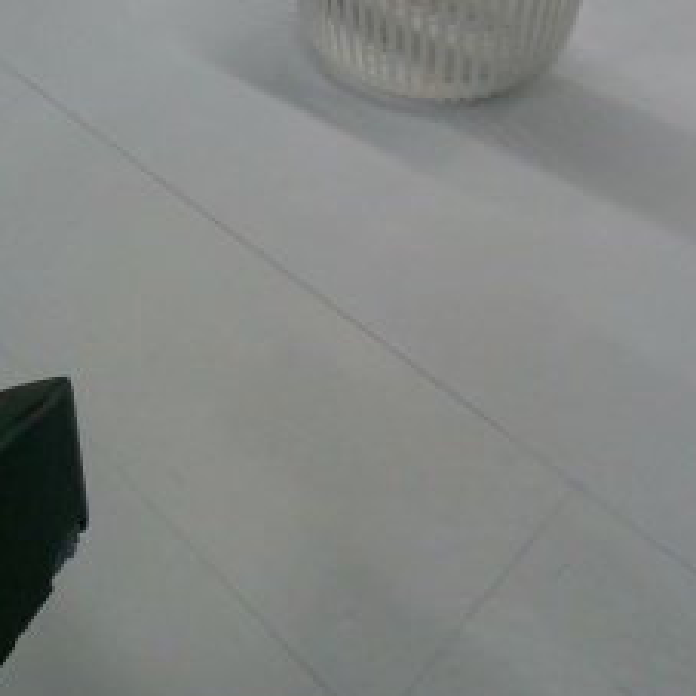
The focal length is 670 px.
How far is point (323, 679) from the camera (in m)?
0.181
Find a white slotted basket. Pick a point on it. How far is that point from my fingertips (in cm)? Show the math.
Where the fingertips would meet: pixel (401, 406), depth ≈ 11.2 cm
White slotted basket: pixel (424, 50), depth ≈ 26.3 cm
Ahead = object depth - fingertip depth = 26.3 - 11.2 = 15.1 cm
Right of the fingertips ≈ 2.1 cm
Down from the fingertips ≈ -13.2 cm
Straight-line distance = √(ahead² + right² + down²) = √(15.1² + 2.1² + (-13.2)²) = 20.2 cm
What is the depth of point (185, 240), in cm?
26.4
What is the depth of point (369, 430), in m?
0.216
